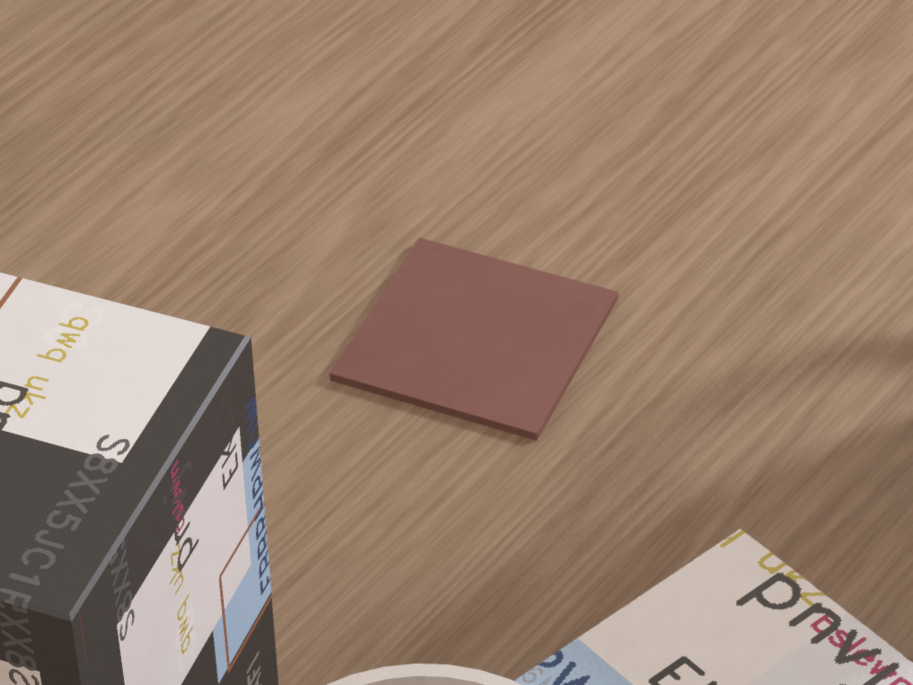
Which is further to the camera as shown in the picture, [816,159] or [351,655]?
[816,159]

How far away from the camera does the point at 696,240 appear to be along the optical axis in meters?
0.77

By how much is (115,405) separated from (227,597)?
5.7 centimetres

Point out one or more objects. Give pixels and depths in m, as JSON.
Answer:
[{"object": "tile", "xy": [475, 338], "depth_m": 0.743}]

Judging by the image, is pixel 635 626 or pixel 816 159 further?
pixel 816 159

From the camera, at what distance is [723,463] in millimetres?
714

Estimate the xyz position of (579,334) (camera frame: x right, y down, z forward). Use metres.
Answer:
(0.031, -0.002, 0.744)

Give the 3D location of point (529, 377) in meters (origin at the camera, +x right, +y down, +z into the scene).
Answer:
(0.018, 0.009, 0.733)

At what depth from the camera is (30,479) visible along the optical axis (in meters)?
0.52

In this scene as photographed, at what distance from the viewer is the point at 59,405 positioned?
0.54m

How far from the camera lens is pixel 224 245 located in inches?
30.50

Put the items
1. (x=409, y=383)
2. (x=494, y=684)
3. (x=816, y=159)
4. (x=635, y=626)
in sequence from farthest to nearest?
(x=816, y=159), (x=409, y=383), (x=635, y=626), (x=494, y=684)

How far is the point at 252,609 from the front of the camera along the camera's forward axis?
58.9cm

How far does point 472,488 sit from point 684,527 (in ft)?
0.17

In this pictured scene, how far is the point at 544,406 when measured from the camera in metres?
0.72

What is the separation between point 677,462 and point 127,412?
214 millimetres

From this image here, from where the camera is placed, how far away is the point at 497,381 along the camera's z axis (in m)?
0.73

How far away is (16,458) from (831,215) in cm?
31.8
